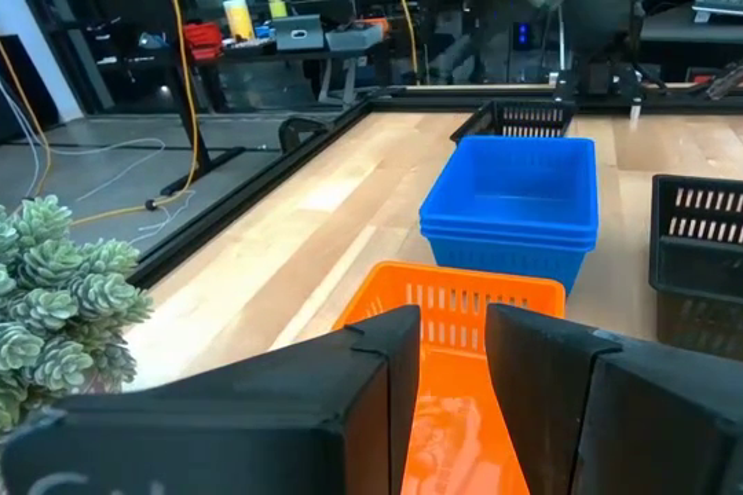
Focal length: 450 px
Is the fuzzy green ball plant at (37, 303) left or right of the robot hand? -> left
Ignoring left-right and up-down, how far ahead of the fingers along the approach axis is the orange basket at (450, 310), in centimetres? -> 17.6 cm
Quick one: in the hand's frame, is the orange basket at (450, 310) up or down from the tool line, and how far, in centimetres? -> 8.8 cm down
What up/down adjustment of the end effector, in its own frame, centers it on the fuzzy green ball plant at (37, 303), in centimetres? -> 3.2 cm down
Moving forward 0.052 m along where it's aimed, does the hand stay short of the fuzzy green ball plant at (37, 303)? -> yep
